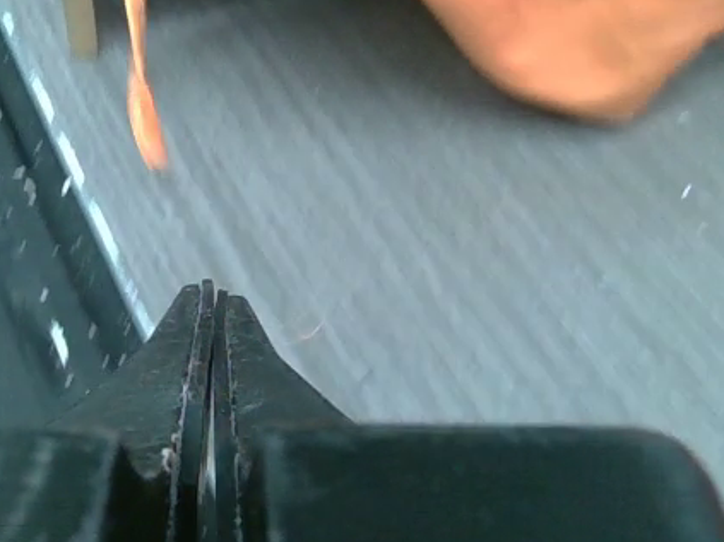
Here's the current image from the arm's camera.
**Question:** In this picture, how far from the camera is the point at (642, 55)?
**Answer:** 222 mm

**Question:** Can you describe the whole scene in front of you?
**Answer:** My dark gripper fingers reach up from the bottom left over a grey surface with faint diagonal streaks. At the top are a narrow orange item, wider at its lower end, and a bigger rounded orange shape that is partly out of view. A dark edge speckled with pale marks runs down the left side, and the picture is rather blurry.

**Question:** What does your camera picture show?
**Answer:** A dark gripper with its fingers closed is over a grey, streaky surface, with a thin orange item and a larger rounded orange shape near the top edge.

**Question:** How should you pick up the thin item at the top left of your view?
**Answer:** Pinch it gently between your fingertips.

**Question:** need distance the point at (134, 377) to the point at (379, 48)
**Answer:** 188 mm

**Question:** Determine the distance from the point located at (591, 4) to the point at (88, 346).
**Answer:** 161 mm

